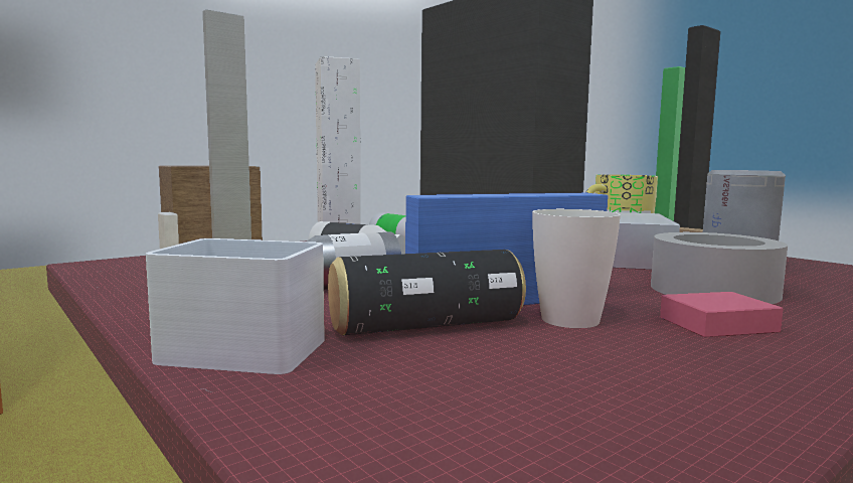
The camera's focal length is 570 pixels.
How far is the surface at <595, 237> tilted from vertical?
4°
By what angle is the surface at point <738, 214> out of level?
90°
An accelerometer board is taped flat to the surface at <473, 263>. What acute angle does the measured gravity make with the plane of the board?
53°
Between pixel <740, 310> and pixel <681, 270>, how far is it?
10.7 cm
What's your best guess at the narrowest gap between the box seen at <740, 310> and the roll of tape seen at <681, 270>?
3.2 cm
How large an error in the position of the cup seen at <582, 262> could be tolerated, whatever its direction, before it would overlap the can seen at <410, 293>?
1.4 cm
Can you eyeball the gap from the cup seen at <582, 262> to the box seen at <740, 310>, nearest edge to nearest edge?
4.7 cm
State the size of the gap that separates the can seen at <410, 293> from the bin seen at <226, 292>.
0.9 cm
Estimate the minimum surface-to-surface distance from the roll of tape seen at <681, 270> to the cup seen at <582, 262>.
10.6 cm
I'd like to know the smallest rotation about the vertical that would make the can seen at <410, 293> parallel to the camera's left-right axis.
19°
